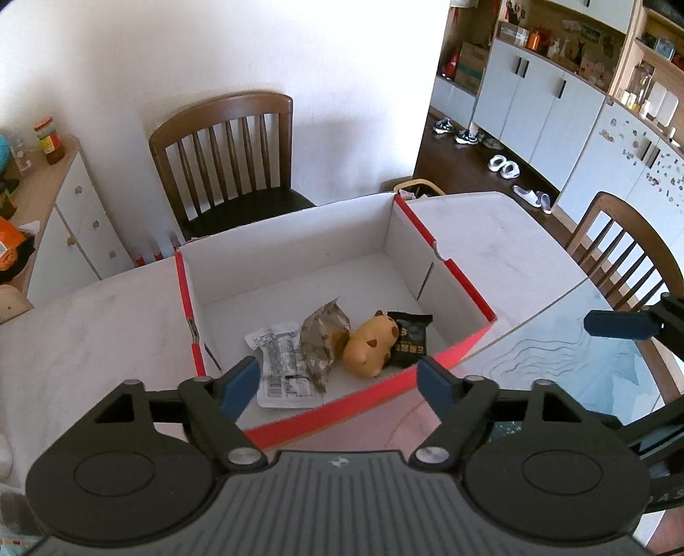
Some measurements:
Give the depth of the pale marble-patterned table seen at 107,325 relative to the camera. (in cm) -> 36.0 centimeters.
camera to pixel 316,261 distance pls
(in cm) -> 42.8 centimeters.
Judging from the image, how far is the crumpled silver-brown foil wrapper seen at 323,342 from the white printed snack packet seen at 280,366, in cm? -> 5.6 centimeters.
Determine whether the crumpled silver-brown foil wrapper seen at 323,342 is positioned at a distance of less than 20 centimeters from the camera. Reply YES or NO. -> NO.
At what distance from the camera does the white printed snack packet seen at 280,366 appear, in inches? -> 13.3 inches.
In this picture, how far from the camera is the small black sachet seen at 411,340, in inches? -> 13.9 inches.
